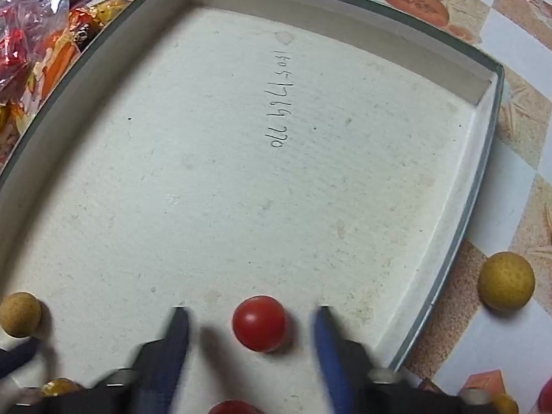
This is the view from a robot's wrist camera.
Quick check: width of the red cherry tomato at x=259, y=320?
Answer:
2.0 cm
What's the camera's distance to the red cherry tomato at x=259, y=320?
Answer:
11.3 cm
